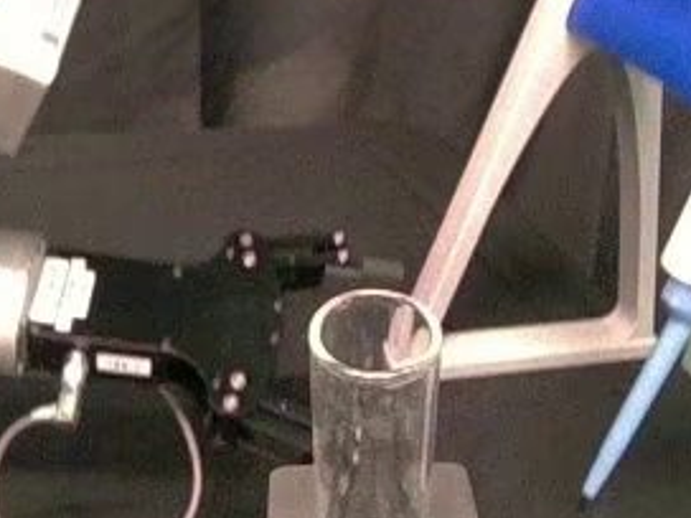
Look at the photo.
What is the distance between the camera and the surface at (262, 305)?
0.400 metres.
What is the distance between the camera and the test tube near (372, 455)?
0.135 metres.
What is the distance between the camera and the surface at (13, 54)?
0.272 metres.
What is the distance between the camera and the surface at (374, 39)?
0.840 metres.
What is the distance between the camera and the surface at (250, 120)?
0.847 metres.
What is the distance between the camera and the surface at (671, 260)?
0.352 metres.
